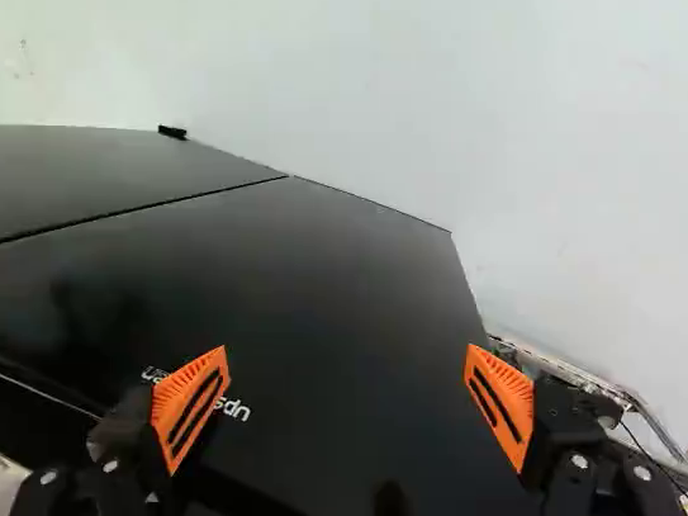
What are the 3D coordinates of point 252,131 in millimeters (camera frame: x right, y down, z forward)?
(-251, -348, 879)

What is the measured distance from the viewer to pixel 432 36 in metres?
0.716

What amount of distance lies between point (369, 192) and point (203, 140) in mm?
511

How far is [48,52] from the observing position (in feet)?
3.108

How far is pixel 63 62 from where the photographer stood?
947mm

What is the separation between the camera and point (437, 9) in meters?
0.699

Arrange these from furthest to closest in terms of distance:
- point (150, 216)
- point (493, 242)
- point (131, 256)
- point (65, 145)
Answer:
point (493, 242)
point (65, 145)
point (150, 216)
point (131, 256)

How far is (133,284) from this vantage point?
26.4 cm

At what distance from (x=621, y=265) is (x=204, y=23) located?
123.2cm

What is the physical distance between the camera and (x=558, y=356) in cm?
86.0

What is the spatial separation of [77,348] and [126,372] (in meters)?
0.037

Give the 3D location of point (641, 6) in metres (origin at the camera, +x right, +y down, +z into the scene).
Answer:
(0.598, -0.505, 0.614)

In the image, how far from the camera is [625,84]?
2.160 ft

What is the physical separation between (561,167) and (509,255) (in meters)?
0.234

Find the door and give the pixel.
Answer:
(309, 288)

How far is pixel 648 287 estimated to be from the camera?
75.7cm

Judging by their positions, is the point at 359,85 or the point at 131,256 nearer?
the point at 131,256

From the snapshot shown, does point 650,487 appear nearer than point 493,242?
Yes
